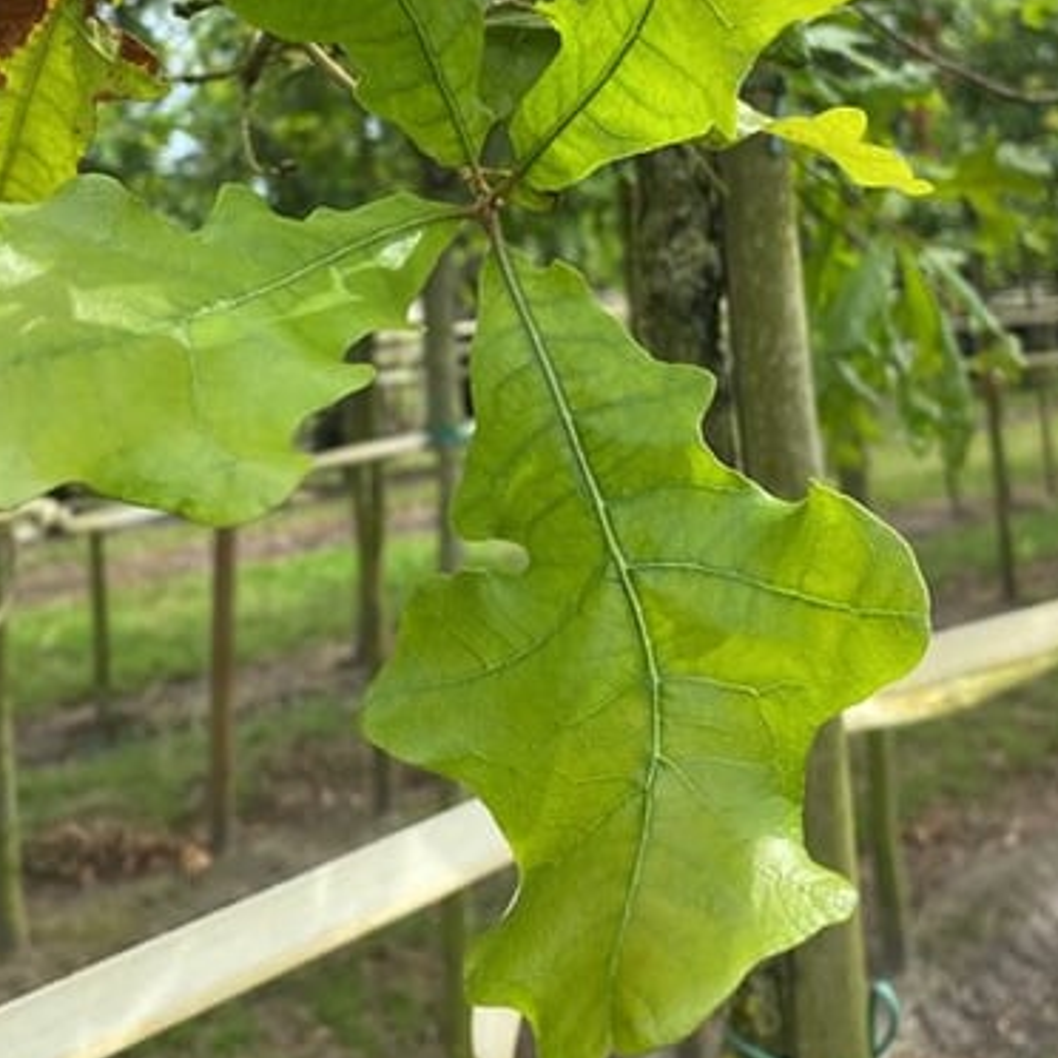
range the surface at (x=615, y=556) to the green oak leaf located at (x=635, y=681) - 2.6 cm
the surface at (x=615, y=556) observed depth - 48.1 cm
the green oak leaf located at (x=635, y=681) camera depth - 47.0 cm
